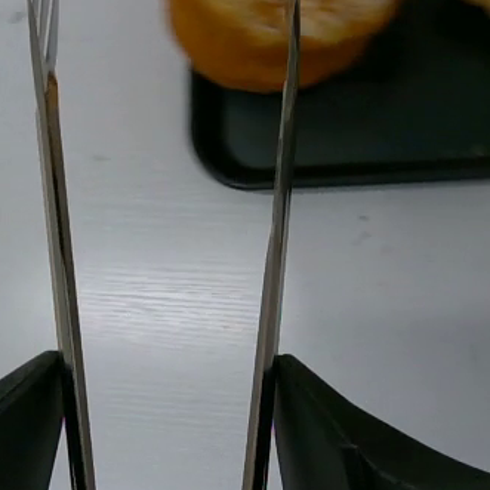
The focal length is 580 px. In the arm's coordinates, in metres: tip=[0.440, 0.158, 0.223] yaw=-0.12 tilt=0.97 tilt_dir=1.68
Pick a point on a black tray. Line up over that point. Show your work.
Black tray: at (413, 148)
Spot straight below the gripper: (291, 344)
Error right in the image ~ 0.069 m
Error up in the image ~ 0.106 m
Image right, in the arm's axes = (cos(yaw), sin(yaw)) = (cos(-0.12), sin(-0.12)) = (0.993, -0.120)
Image up, in the arm's axes = (-sin(yaw), cos(yaw)) = (0.120, 0.993)
Move = error right * image right + error up * image up = 0.069 * (0.993, -0.120) + 0.106 * (0.120, 0.993) = (0.081, 0.097) m
Goal = tip + move = (0.440, 0.158) + (0.081, 0.097) = (0.521, 0.255) m
Distance to move = sqrt(0.081**2 + 0.097**2) = 0.126 m
Lined up already (within 0.02 m)? 0.126 >= 0.02, so no
